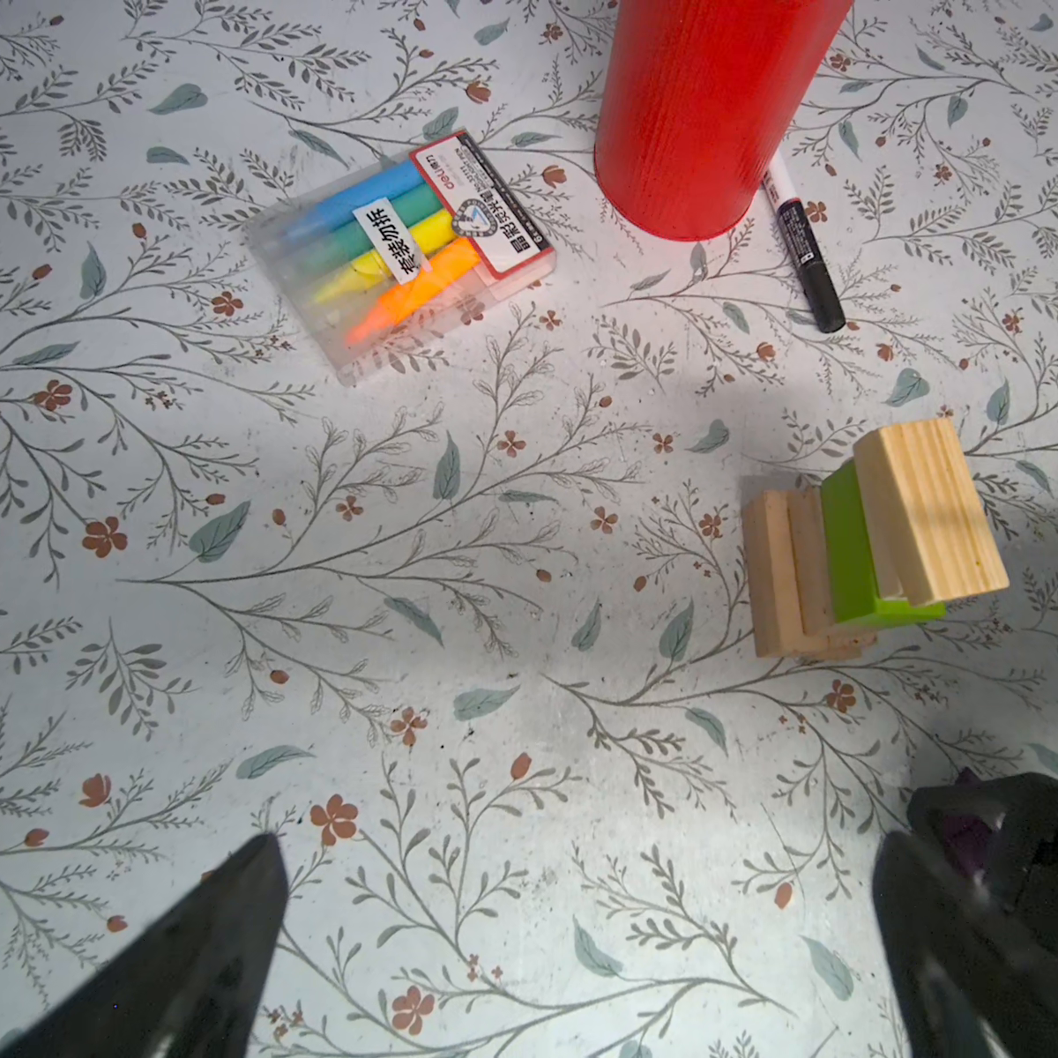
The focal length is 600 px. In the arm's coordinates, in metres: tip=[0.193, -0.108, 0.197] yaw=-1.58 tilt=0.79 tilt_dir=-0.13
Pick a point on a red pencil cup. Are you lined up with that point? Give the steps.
Red pencil cup: at (715, 63)
Going straight down, the gripper lands at: (521, 788)
Error right in the picture ≈ 0.077 m
Error up in the picture ≈ 0.298 m
Picture right, in the arm's axes = (cos(yaw), sin(yaw)) = (cos(-1.58), sin(-1.58)) = (-0.009, -1.000)
Picture up, in the arm's axes = (-sin(yaw), cos(yaw)) = (1.000, -0.009)
Move = error right × picture right + error up × picture up = 0.077 × (-0.009, -1.000) + 0.298 × (1.000, -0.009) = (0.297, -0.080) m
Target = tip + move = (0.193, -0.108) + (0.297, -0.080) = (0.490, -0.188) m
Distance to move = √(0.297² + (-0.080)²) = 0.308 m
Lined up (within 0.02 m)? 0.308 ≥ 0.02, so no
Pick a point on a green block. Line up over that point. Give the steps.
Green block: at (856, 607)
Going straight down, the gripper lands at: (521, 788)
Error right in the picture ≈ 0.127 m
Error up in the picture ≈ 0.065 m
Picture right, in the arm's axes = (cos(yaw), sin(yaw)) = (cos(-1.58), sin(-1.58)) = (-0.009, -1.000)
Picture up, in the arm's axes = (-sin(yaw), cos(yaw)) = (1.000, -0.009)
Move = error right × picture right + error up × picture up = 0.127 × (-0.009, -1.000) + 0.065 × (1.000, -0.009) = (0.064, -0.128) m
Target = tip + move = (0.193, -0.108) + (0.064, -0.128) = (0.257, -0.236) m
Distance to move = √(0.064² + (-0.128)²) = 0.143 m
Lined up to begin with (within 0.02 m)? 0.143 ≥ 0.02, so no
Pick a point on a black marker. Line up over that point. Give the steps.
Black marker: at (792, 218)
Going straight down, the gripper lands at: (521, 788)
Error right in the picture ≈ 0.158 m
Error up in the picture ≈ 0.305 m
Picture right, in the arm's axes = (cos(yaw), sin(yaw)) = (cos(-1.58), sin(-1.58)) = (-0.009, -1.000)
Picture up, in the arm's axes = (-sin(yaw), cos(yaw)) = (1.000, -0.009)
Move = error right × picture right + error up × picture up = 0.158 × (-0.009, -1.000) + 0.305 × (1.000, -0.009) = (0.304, -0.161) m
Target = tip + move = (0.193, -0.108) + (0.304, -0.161) = (0.497, -0.269) m
Distance to move = √(0.304² + (-0.161)²) = 0.344 m
Lined up to begin with (within 0.02 m)? 0.344 ≥ 0.02, so no
